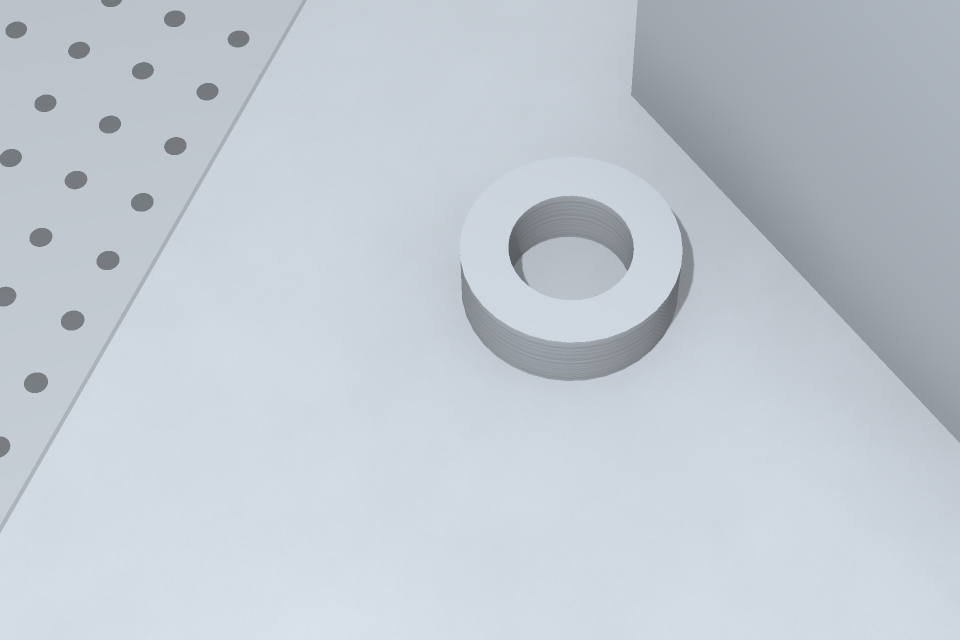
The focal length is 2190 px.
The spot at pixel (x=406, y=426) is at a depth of 55 centimeters.
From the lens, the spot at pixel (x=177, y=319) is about 57 centimeters away.
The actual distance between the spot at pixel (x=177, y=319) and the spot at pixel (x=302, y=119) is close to 7 centimeters.
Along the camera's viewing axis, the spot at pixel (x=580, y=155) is 60 centimeters out.
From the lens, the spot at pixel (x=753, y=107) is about 55 centimeters away.
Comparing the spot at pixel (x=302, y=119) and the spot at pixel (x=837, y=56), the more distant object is the spot at pixel (x=302, y=119).
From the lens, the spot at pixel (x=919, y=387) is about 55 centimeters away.
